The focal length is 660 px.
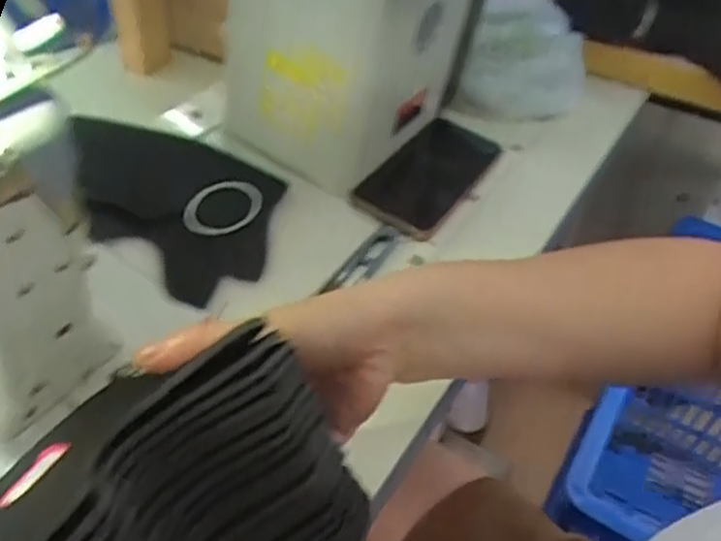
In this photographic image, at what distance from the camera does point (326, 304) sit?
305 mm

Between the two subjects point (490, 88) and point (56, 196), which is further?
point (490, 88)

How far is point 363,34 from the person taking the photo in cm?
48.0

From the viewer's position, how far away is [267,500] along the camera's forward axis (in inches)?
10.24

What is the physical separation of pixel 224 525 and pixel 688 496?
3.073 ft

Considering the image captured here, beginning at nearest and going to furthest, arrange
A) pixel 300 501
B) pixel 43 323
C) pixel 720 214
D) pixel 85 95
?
pixel 300 501 < pixel 43 323 < pixel 85 95 < pixel 720 214

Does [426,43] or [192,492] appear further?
[426,43]

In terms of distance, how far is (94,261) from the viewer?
1.450 feet

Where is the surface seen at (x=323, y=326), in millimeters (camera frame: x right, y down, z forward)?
(-17, 26, 306)

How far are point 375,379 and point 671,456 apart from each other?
0.88m

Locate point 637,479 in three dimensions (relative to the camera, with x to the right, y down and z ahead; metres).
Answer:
(0.420, 0.317, 1.004)

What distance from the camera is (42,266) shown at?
0.31 metres

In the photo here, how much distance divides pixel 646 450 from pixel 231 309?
83.5 cm

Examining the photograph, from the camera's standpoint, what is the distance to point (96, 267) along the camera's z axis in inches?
17.28

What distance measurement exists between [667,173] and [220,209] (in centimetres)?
68.2

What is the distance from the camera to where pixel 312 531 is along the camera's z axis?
0.26m

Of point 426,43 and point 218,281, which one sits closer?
point 218,281

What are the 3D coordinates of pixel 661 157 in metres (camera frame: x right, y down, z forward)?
(0.381, -0.143, 0.838)

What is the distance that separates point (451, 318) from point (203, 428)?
133 millimetres

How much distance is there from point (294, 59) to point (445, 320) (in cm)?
27.6

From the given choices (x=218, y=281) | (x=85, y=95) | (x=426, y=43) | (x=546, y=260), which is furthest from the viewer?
(x=85, y=95)

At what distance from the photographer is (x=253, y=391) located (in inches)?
10.24

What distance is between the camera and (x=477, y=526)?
0.49 metres
